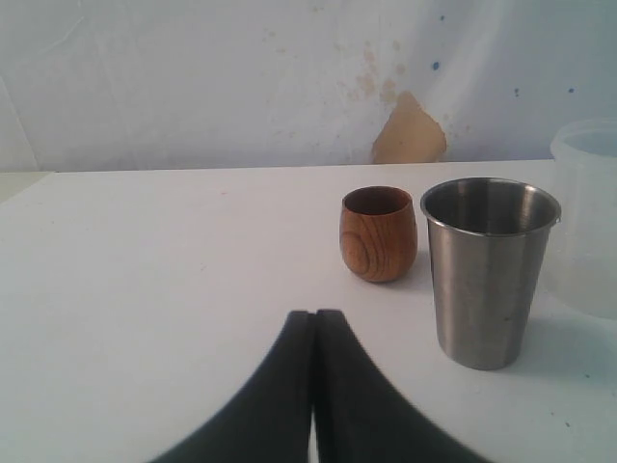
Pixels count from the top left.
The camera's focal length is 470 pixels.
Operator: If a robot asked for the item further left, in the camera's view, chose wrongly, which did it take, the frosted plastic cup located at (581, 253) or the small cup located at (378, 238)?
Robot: the frosted plastic cup
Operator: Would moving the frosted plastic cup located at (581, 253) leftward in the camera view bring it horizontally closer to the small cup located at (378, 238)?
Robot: yes
